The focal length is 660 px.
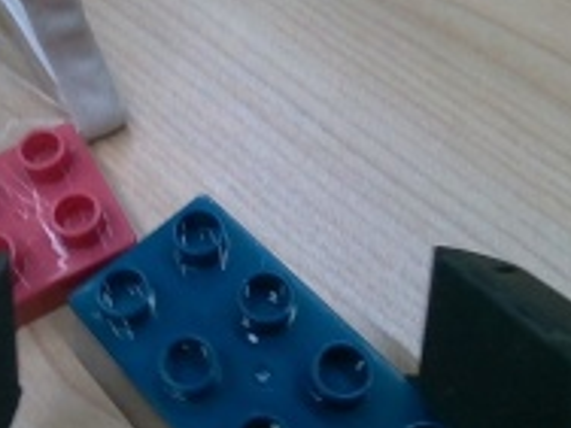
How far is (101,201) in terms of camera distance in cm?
11.5

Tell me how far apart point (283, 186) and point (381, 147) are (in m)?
0.021

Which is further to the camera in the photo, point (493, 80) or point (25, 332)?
point (493, 80)

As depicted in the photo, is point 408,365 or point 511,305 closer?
point 511,305

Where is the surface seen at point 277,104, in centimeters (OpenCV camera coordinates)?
(-0.2, -2.3, 14.1)

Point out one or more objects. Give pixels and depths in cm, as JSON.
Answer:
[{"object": "wooden table", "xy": [493, 65], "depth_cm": 14.7}, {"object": "blue two-by-four brick", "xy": [265, 396], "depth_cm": 10.0}]

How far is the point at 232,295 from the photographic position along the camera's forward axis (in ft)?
0.353

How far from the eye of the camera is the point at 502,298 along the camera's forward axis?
0.077 meters

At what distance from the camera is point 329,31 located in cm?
15.1

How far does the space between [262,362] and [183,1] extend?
9.2 centimetres

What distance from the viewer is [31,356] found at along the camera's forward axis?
0.110 meters

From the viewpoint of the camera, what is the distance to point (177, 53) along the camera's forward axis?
0.483 ft

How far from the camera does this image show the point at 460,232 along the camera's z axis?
127mm

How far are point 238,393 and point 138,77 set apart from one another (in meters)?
0.076

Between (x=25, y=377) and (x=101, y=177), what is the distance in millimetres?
38

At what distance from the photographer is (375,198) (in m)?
0.130

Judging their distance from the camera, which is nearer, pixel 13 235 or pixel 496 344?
pixel 496 344

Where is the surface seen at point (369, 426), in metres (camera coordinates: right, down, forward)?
(0.012, 0.031, 0.098)
